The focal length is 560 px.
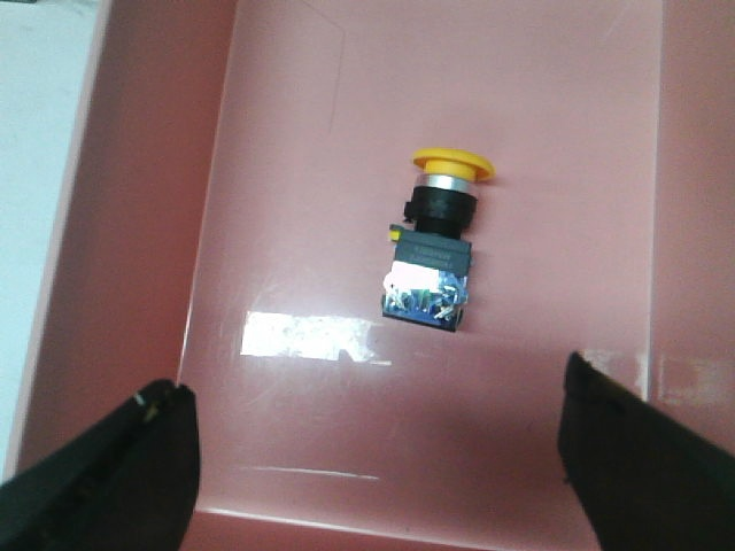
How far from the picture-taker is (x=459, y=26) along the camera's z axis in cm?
28.7

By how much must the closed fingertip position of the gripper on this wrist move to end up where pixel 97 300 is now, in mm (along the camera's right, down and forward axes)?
(-97, -19, 84)

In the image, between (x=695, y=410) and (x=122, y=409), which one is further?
(x=695, y=410)

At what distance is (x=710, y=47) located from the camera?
0.23m

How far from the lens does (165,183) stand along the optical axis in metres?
0.24

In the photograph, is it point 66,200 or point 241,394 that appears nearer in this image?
point 66,200

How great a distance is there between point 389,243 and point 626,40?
153mm

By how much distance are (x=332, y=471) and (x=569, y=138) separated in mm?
192

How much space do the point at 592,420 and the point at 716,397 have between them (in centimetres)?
13.4

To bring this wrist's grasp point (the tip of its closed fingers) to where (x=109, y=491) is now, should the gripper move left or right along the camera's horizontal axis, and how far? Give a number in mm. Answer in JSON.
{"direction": "left", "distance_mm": 41}

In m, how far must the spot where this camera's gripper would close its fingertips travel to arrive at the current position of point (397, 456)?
0.15

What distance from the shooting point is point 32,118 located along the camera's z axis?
0.30 metres

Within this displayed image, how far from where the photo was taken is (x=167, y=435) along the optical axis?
103 millimetres

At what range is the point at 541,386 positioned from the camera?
0.26 metres

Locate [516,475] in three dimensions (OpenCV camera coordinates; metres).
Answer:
(0.067, 0.094, 0.252)

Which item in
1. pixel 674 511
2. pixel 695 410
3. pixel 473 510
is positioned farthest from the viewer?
pixel 473 510

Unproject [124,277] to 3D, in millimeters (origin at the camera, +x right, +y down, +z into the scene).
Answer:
(-92, 6, 219)

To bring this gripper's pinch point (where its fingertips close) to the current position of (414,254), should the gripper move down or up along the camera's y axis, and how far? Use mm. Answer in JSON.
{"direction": "up", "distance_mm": 35}

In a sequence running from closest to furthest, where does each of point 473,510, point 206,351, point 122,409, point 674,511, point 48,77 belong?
point 674,511 < point 122,409 < point 473,510 < point 206,351 < point 48,77

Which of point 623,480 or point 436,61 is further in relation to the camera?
point 436,61

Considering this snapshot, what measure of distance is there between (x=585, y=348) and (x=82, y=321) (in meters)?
0.21

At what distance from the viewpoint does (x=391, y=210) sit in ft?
0.91

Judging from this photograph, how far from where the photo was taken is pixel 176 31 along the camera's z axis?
0.24m

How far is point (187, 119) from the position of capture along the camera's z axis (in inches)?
10.14

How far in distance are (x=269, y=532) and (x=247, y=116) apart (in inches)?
7.66

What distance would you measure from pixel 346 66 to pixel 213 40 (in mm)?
65

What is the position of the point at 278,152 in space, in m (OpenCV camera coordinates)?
(-0.043, -0.055, 0.283)
